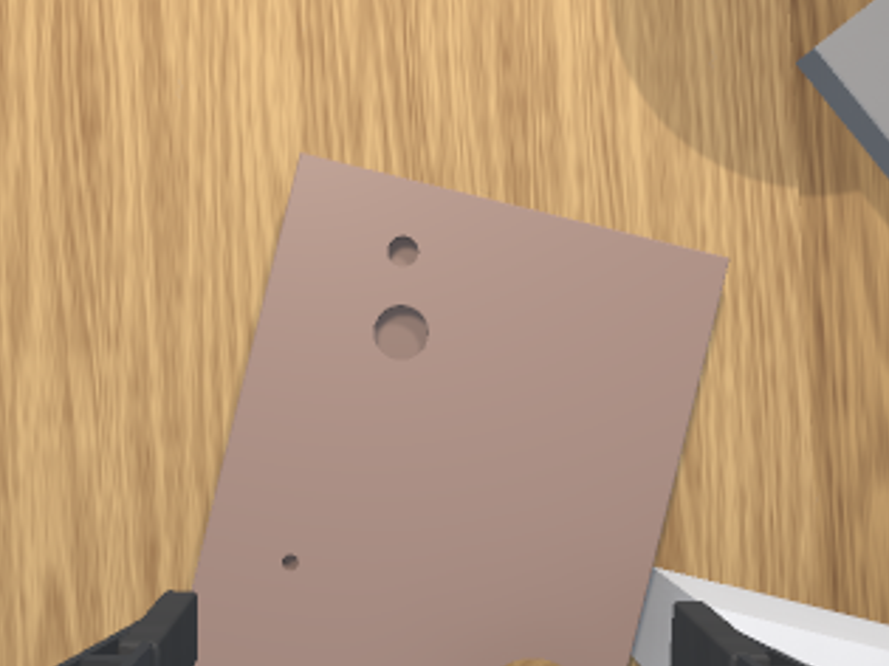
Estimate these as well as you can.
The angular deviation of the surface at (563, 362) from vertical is 90 deg.
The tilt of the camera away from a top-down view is 6 deg.
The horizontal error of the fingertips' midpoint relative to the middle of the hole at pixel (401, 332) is 2in.
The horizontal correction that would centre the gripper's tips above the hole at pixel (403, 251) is 3in.
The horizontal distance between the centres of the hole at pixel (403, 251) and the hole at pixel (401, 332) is 1in.
